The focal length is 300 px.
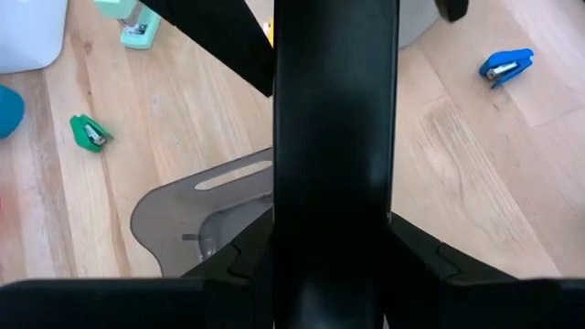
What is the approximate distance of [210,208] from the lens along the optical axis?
246 mm

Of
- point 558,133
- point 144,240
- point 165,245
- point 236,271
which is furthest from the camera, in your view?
point 558,133

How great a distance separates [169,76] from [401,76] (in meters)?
0.235

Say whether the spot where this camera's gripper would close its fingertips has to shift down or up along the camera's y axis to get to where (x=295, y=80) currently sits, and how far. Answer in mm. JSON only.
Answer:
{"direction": "up", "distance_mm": 40}

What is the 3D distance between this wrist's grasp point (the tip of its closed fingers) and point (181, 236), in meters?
0.168

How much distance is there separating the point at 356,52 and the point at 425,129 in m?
0.220

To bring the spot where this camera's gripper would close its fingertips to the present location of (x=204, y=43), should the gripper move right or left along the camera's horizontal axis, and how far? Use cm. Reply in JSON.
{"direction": "left", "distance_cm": 3.4}

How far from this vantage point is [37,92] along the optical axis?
0.319 metres

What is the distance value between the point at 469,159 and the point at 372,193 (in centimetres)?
22.4

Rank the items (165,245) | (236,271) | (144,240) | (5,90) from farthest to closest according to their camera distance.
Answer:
(5,90)
(165,245)
(144,240)
(236,271)

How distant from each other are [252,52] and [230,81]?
0.758 ft

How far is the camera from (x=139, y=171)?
0.929 ft

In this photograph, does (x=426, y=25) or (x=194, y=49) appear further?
(x=194, y=49)

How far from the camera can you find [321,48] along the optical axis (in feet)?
0.238

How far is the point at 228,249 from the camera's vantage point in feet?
0.233

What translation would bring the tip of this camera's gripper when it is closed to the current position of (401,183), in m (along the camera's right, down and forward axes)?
(0.083, -0.004, 0.147)

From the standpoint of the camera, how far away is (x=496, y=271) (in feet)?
0.198

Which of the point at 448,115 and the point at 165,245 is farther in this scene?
the point at 448,115

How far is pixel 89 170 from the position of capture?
0.289 meters

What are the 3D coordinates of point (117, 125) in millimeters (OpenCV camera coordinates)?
(-179, -41, 299)

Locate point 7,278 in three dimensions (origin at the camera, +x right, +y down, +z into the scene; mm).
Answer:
(-261, 102, 268)

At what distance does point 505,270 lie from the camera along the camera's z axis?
0.754 ft

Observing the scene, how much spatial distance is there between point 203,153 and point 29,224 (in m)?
0.180

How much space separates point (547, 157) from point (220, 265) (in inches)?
11.71

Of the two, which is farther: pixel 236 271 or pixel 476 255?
pixel 476 255

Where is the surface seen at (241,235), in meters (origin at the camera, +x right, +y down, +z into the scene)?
(-0.014, 0.018, 0.079)

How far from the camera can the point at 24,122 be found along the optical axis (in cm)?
31.1
